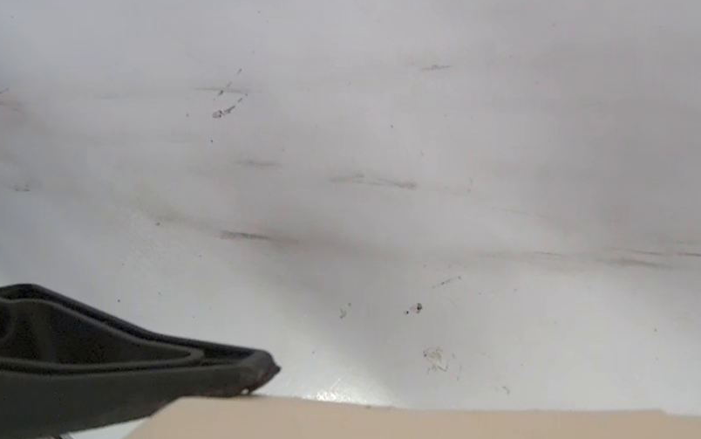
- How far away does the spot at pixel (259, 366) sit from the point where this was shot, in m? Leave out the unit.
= 0.128
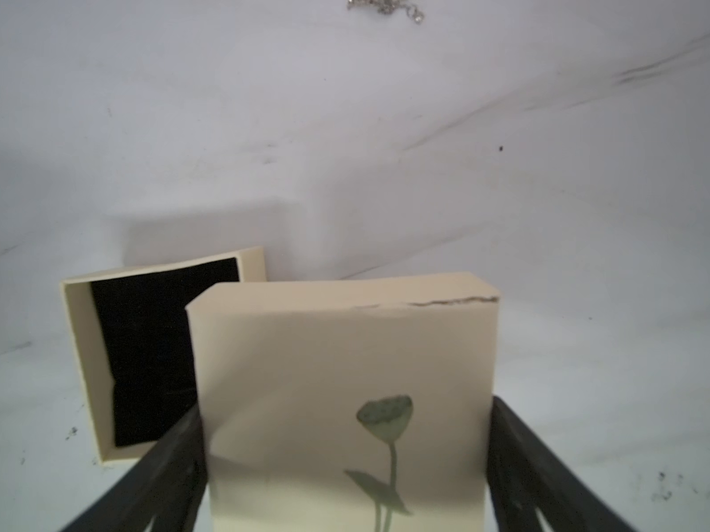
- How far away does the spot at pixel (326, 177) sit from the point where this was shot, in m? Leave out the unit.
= 0.153
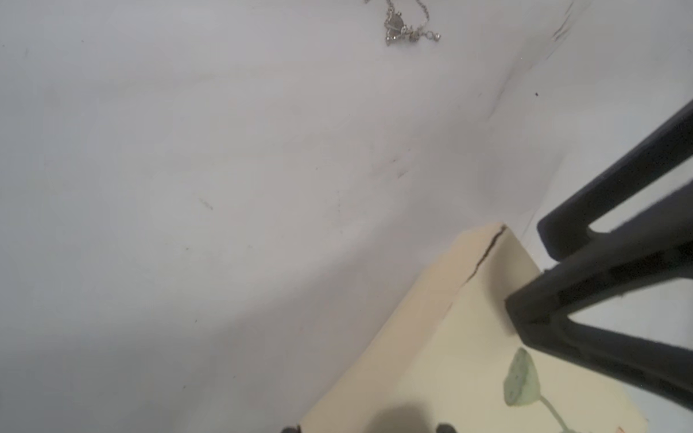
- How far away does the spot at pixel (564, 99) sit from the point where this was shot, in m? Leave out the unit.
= 0.245
